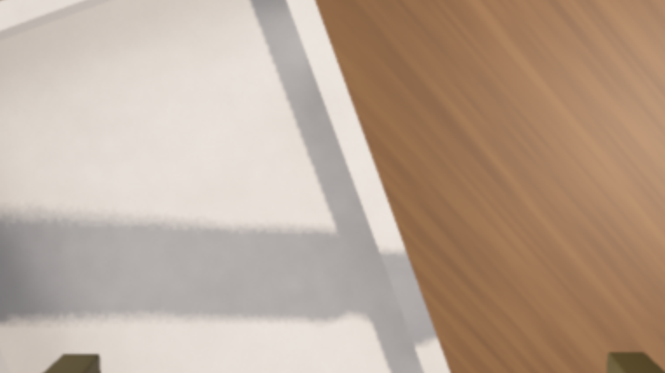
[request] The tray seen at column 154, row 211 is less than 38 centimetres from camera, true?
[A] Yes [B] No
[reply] A
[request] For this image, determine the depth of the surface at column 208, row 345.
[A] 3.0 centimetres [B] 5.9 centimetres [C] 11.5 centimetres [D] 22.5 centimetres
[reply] D
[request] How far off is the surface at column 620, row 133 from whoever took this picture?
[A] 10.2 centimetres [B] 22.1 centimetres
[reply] B
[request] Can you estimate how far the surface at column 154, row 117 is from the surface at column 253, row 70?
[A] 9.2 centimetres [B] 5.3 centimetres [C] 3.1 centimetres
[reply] C
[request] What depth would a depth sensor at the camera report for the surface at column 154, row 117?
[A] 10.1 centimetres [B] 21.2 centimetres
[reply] B
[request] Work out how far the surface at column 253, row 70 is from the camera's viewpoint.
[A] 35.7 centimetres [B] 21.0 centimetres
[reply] B
